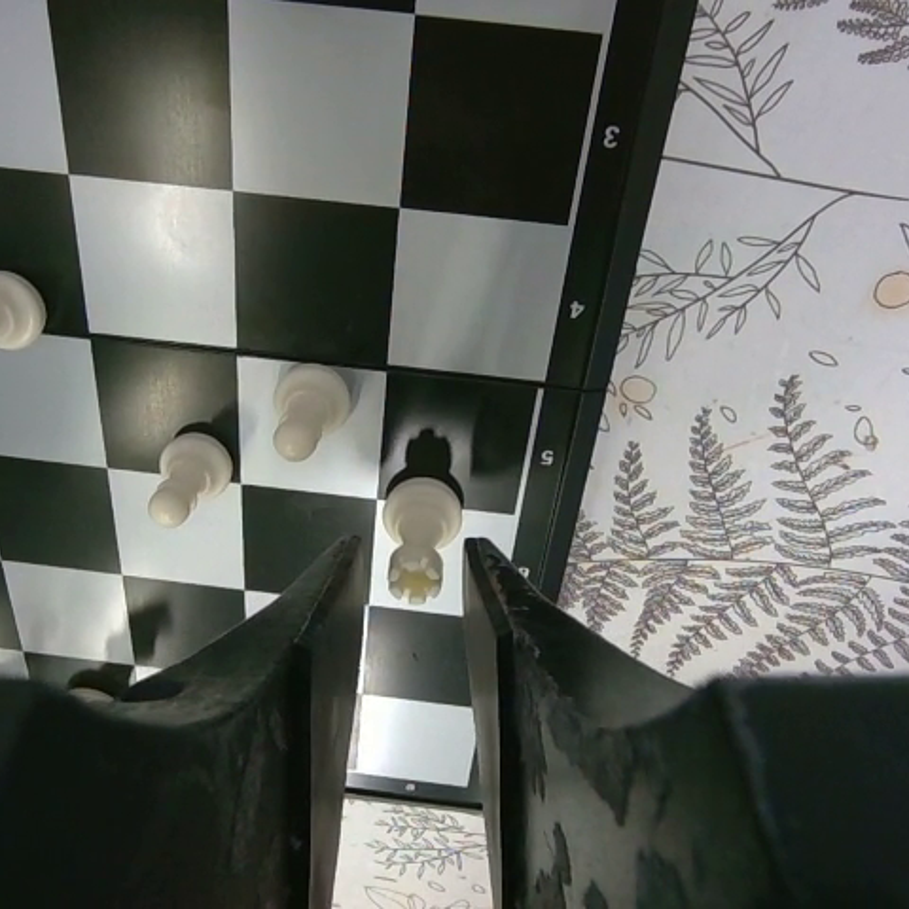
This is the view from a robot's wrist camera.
> If the gripper was sweeping rightward in the camera view to line up with the white pawn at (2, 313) and stopped now, which describes its error, overshot or stopped short?
overshot
> If the photo were a map with north at the top, would the cream-white rook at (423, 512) be south of the white pawn?
yes
> Counting objects from the left edge of the photo, would the cream-white rook be counted before the white pawn?
no
